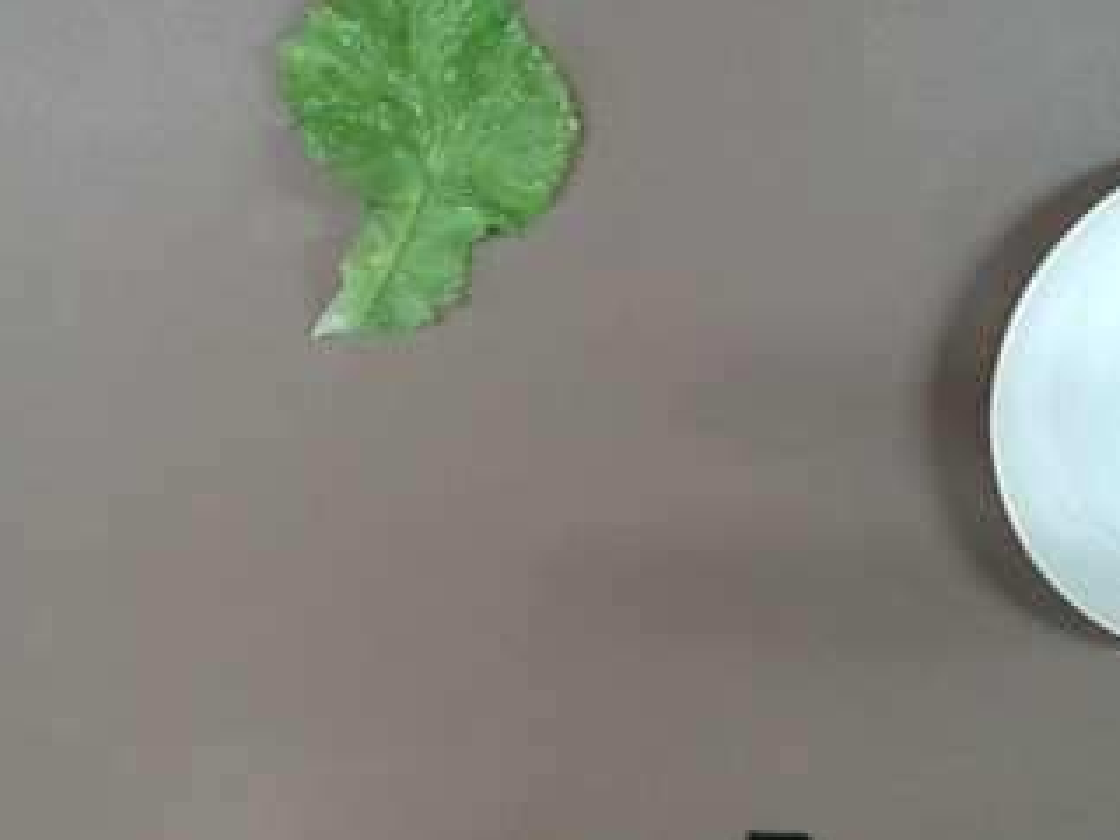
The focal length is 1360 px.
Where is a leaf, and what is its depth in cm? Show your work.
Position in the image: (421, 85)
Endpoints: (319, 160), (576, 123)
Size in pixels = √((576 − 319)² + (160 − 123)²) = 260 px
Real size ≈ 11.0 cm
Depth = focal length × real size ÷ size in pixels = 1360 × 11.0 ÷ 260 = 57.5 cm
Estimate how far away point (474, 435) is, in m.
0.61
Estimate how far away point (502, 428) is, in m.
0.61
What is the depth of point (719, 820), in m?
0.63
